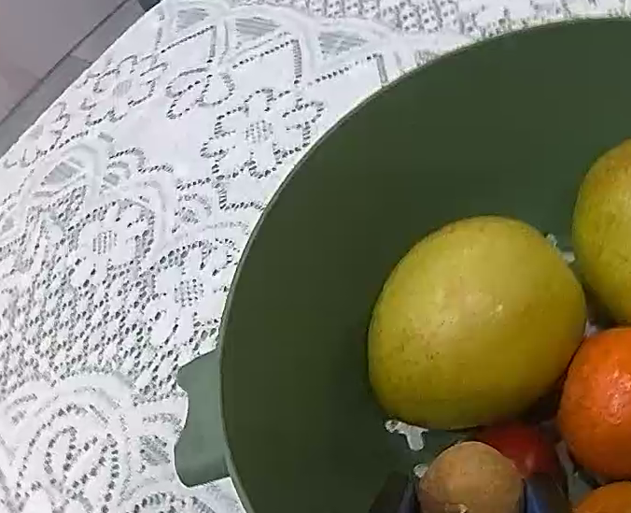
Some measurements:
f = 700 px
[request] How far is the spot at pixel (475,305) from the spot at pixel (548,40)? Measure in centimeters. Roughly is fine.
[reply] 9 cm
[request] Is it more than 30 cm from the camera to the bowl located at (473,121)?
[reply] nope
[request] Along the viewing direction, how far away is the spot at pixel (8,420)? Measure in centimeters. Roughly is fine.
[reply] 31 cm
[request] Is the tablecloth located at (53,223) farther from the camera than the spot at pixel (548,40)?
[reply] yep
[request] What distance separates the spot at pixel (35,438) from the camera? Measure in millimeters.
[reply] 297 mm
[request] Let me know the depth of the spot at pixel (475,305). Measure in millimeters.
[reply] 182 mm
